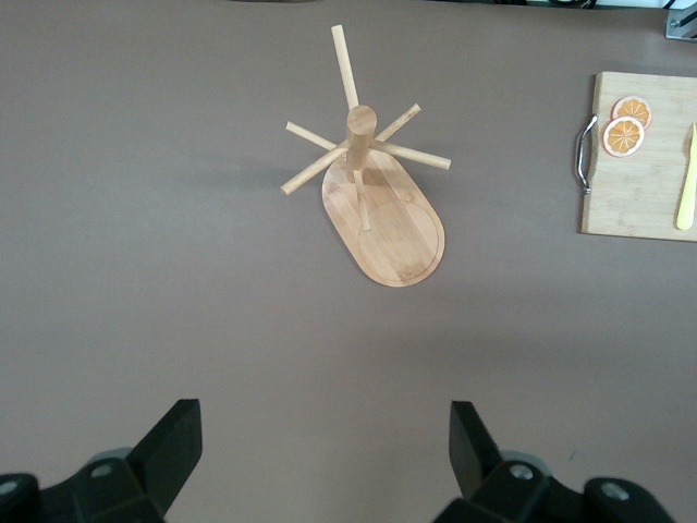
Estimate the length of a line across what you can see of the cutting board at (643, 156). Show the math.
Physical span ≈ 23.7 cm
Edges: (638, 236), (650, 75)
Span in the image = √((650 − 638)² + (236 − 75)²) = 161 px
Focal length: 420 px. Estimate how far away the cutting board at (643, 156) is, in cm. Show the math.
Distance from the camera = focal length × physical span / span in the image = 420 × 23.7 / 161 = 61.8 cm
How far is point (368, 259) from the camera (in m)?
0.63
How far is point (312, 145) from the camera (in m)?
0.63
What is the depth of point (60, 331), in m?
0.63
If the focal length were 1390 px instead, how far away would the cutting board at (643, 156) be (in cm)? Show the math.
Distance from the camera = focal length × physical span / span in the image = 1390 × 23.7 / 161 = 204.6 cm
